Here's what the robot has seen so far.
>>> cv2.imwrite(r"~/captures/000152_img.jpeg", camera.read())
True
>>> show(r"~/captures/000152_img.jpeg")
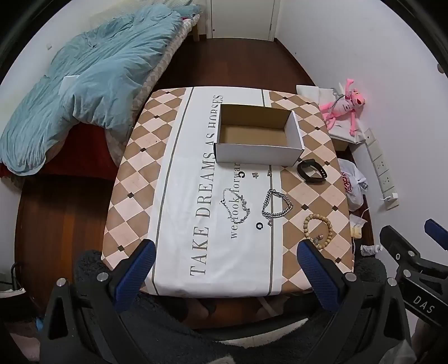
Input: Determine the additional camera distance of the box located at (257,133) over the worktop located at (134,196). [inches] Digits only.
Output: 2.6
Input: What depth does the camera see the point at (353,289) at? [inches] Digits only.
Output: 2.1
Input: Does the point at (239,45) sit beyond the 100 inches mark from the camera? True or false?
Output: false
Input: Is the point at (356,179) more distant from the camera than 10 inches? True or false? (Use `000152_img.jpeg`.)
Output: true
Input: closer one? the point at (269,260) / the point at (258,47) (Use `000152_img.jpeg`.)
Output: point at (269,260)
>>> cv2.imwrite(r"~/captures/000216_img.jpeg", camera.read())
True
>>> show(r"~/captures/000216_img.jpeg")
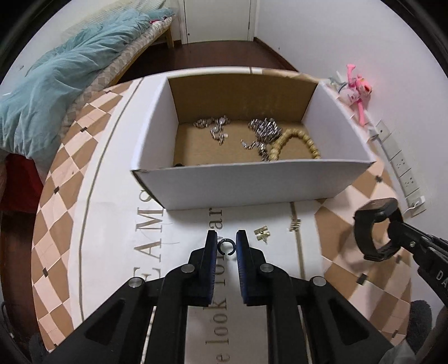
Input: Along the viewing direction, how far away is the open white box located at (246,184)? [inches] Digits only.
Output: 4.7
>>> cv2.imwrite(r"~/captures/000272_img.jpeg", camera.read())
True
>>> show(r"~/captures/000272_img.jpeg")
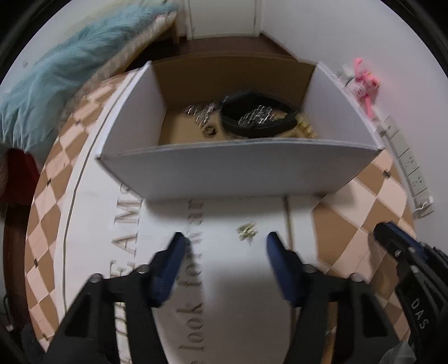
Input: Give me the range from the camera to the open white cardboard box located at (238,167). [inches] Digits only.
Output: 3.8
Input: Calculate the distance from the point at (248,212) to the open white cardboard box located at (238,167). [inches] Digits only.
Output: 2.0
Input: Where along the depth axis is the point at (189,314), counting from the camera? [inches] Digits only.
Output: 4.0
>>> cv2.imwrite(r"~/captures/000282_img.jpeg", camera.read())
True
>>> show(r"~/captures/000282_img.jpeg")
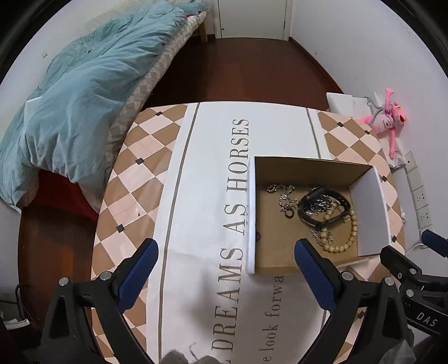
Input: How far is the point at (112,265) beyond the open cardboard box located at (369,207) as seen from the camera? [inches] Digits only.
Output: 1.2
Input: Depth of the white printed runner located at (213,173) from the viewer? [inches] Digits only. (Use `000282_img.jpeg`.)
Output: 10.1
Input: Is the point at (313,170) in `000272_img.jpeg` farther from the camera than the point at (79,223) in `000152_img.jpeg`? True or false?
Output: false
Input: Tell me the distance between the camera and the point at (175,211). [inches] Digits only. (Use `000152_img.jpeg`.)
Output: 13.3
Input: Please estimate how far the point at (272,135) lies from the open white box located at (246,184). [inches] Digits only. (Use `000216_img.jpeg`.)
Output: 4.0
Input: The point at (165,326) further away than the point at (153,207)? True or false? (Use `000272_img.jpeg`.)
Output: false
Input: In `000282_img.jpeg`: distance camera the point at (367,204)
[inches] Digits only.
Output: 7.1
